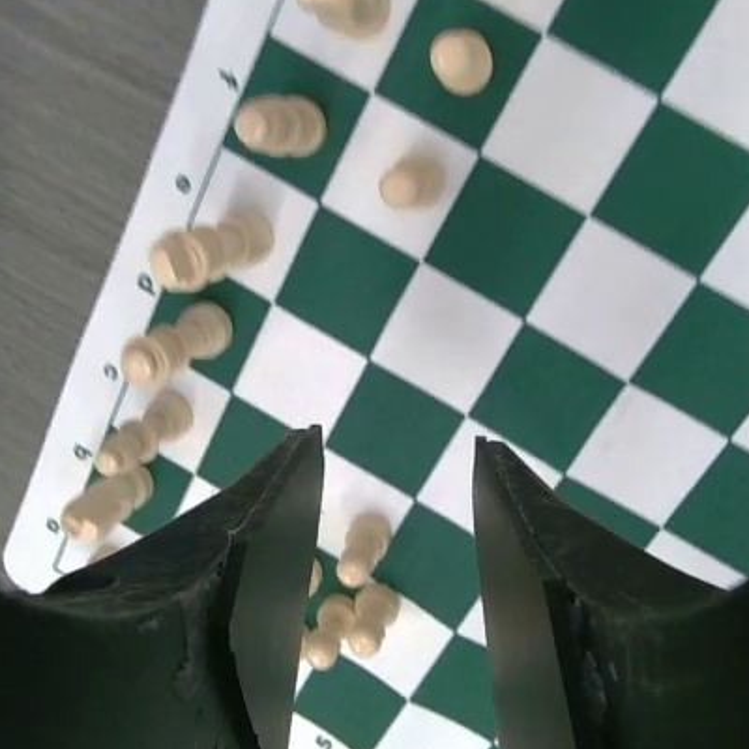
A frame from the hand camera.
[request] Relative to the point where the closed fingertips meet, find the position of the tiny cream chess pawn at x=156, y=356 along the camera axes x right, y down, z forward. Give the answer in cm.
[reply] (-6.8, -2.1, 5.8)
